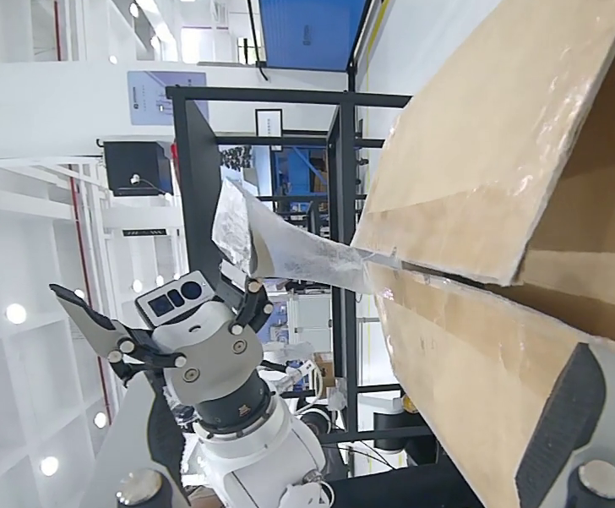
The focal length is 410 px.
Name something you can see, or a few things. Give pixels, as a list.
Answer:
- clear tape strip [297, 250]

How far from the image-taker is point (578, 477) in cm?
5.9

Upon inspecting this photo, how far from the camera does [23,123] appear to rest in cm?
363.2

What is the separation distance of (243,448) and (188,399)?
0.064 metres

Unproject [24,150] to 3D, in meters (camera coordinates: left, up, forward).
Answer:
(2.194, 0.775, 3.635)

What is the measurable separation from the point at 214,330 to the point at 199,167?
2.427ft

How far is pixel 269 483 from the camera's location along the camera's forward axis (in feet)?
1.112

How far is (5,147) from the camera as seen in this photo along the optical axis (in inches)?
142.74

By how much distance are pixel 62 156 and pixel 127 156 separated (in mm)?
493

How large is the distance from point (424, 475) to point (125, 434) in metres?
1.066

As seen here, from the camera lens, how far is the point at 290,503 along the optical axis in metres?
0.339

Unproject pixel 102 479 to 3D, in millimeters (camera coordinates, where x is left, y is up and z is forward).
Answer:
(42, -46, 83)

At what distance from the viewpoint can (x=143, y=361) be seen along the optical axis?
0.285 m

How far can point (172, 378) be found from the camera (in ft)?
0.935

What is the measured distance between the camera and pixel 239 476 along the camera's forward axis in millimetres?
331
